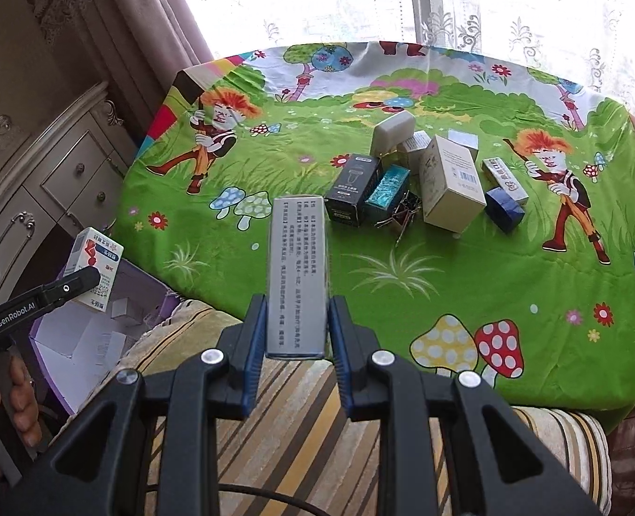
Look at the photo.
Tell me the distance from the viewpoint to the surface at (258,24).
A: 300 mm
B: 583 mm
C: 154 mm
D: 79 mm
B: 583 mm
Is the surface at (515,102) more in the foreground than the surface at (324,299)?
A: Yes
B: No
B: No
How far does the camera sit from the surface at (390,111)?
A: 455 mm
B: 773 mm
A: 455 mm
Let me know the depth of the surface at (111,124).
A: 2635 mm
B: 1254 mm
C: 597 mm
C: 597 mm
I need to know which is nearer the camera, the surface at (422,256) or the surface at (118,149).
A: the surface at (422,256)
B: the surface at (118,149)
A: the surface at (422,256)
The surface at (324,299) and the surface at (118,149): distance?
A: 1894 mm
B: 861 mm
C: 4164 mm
B: 861 mm
